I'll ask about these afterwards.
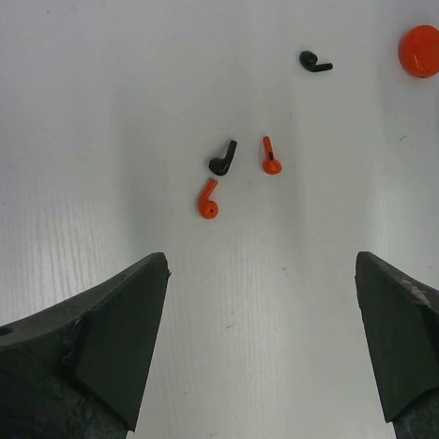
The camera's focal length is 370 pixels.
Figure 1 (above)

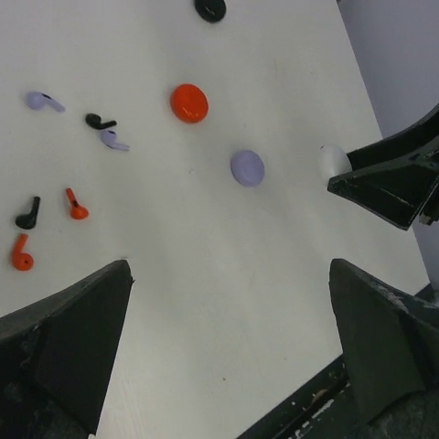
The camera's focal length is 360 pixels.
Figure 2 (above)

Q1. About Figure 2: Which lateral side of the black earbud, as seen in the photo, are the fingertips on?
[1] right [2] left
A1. 1

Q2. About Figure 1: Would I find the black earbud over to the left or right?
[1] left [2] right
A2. 2

